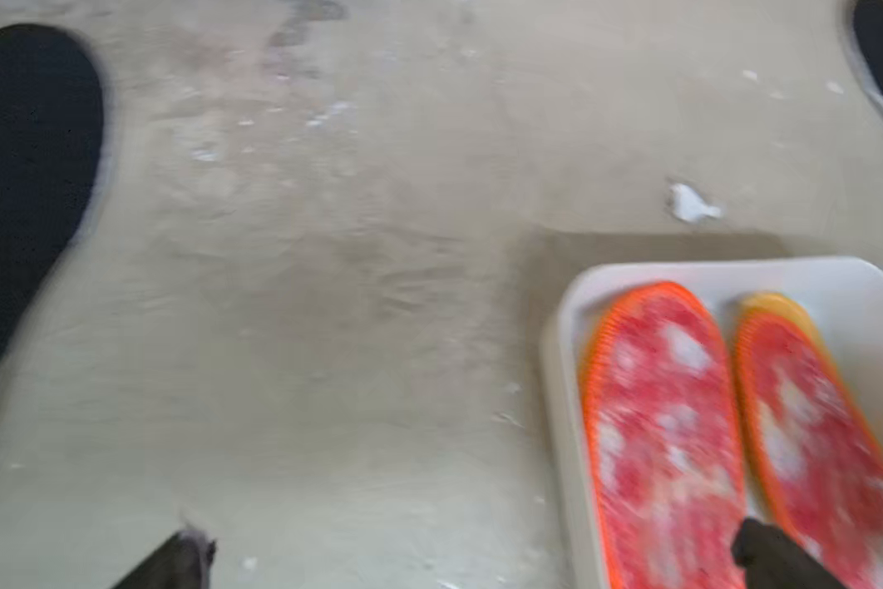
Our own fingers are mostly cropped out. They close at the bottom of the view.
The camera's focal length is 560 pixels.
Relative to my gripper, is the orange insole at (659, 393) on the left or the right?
right
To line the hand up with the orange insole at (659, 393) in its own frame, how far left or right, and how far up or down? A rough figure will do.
right: 7 centimeters / down: 7 centimeters
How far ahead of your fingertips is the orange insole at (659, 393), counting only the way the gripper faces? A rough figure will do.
12 centimeters
